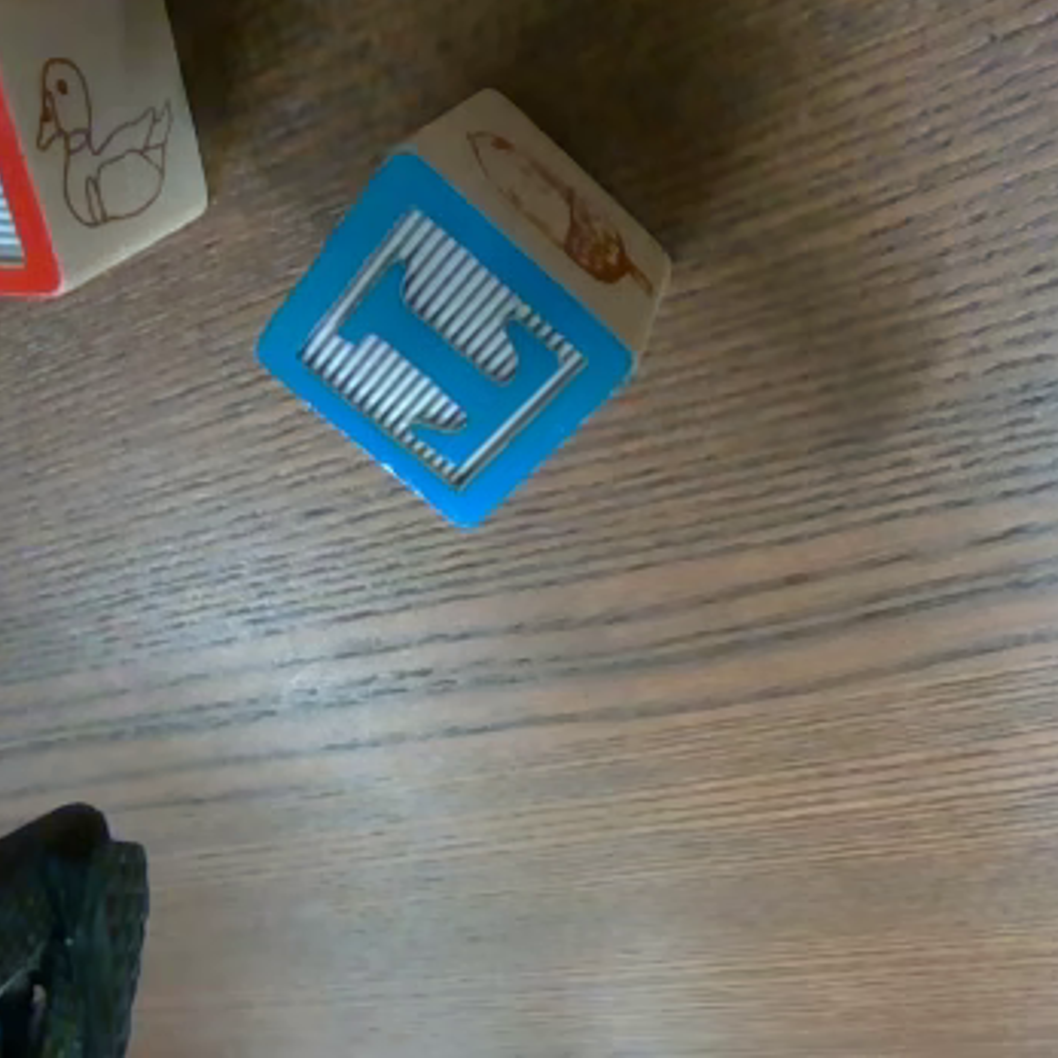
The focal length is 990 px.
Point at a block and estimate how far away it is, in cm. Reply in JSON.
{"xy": [452, 339], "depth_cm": 9.7}
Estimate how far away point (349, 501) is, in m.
0.150
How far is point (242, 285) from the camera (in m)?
0.134
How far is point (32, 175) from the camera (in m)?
0.096
